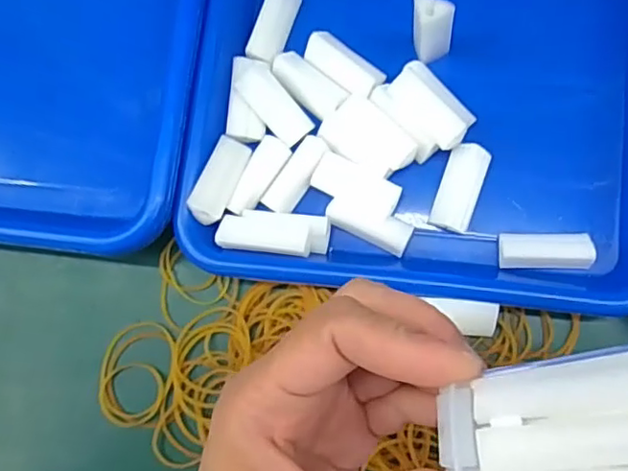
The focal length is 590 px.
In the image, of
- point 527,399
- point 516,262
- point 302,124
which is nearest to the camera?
point 527,399

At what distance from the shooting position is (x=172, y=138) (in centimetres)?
31.0

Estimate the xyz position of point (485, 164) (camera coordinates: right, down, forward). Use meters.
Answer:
(0.091, -0.038, 0.302)

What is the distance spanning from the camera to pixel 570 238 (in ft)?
0.937

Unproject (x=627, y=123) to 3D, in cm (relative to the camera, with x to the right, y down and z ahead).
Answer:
(16.7, -6.0, 29.6)

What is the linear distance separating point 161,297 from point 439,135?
0.571 feet

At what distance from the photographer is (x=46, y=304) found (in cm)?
35.3

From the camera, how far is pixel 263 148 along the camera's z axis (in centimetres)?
32.1

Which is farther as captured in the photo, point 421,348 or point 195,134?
point 195,134

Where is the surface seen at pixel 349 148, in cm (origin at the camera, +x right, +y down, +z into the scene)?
(2.0, -4.7, 31.2)

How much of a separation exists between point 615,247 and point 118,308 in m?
0.271

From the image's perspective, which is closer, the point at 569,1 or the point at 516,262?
the point at 516,262

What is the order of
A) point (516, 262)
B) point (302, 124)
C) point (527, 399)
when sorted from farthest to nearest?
point (302, 124) → point (516, 262) → point (527, 399)

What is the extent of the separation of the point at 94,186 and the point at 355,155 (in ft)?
0.485

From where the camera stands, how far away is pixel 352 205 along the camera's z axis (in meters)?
0.304

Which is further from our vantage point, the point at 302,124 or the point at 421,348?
the point at 302,124

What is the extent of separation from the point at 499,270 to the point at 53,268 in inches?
9.83

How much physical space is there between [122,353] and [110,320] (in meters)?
0.022

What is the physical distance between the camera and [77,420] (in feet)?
1.167

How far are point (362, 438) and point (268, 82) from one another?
0.200 meters

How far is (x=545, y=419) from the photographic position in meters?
0.141

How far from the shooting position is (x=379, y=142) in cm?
30.7

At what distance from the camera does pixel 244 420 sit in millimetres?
173
